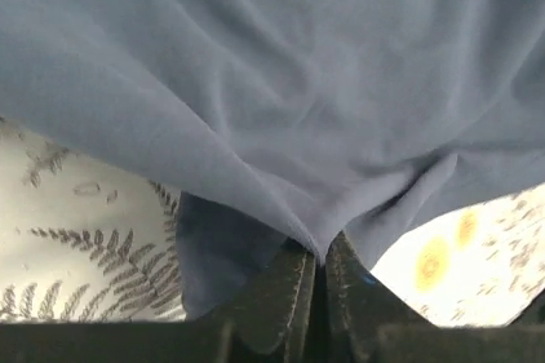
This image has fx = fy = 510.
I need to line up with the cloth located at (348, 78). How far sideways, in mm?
11mm right to line up with the cloth located at (348, 78).
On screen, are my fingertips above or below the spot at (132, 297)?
The fingertips appear above the spot at (132, 297) in the image.
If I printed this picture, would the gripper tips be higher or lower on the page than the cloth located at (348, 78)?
The gripper tips are lower in the picture.
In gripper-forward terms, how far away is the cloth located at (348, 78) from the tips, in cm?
9.9cm more.
